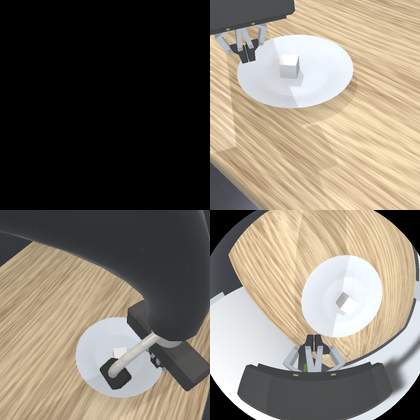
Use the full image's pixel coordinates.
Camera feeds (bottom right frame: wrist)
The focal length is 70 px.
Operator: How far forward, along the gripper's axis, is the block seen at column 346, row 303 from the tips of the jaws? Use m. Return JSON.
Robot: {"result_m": 0.040}
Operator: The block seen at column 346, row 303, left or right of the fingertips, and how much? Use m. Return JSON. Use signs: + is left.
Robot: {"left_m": -0.061}
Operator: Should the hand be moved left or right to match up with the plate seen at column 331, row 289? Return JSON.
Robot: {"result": "right"}
